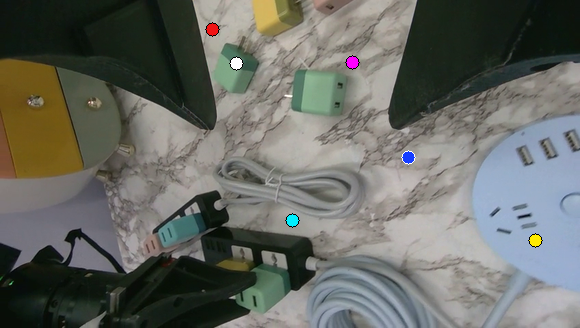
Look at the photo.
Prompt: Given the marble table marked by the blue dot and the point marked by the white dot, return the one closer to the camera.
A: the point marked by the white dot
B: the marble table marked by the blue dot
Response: B

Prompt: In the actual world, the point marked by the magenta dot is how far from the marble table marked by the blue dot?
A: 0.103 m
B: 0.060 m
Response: A

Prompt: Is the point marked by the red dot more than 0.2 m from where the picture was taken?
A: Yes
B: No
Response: A

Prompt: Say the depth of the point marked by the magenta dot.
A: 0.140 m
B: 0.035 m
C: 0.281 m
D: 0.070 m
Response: C

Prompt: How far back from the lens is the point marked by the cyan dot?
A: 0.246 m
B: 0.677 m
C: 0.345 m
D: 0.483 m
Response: C

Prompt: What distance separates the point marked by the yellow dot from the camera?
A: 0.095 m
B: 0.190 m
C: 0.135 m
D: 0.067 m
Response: B

